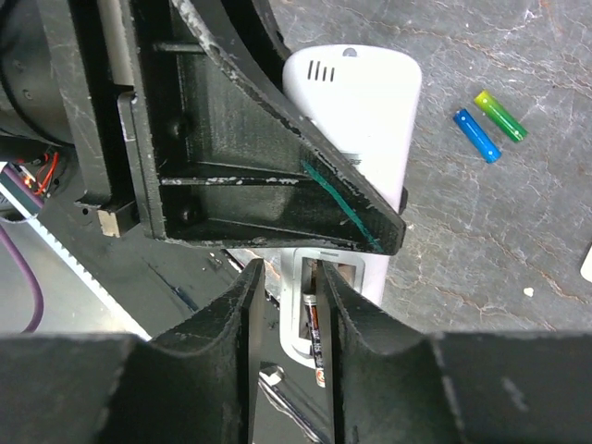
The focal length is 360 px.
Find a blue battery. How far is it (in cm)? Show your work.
Location: (463, 119)
Opposite edges: (458, 112), (496, 160)
Size in pixels = √((496 − 458)² + (160 − 112)²) = 61 px
Physical size ≈ 4.3 cm
Distance = focal length × physical size ÷ size in pixels = 360 × 4.3 ÷ 61 = 25.4 cm
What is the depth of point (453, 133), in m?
0.265
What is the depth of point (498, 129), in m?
0.258
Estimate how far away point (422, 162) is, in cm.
27.2
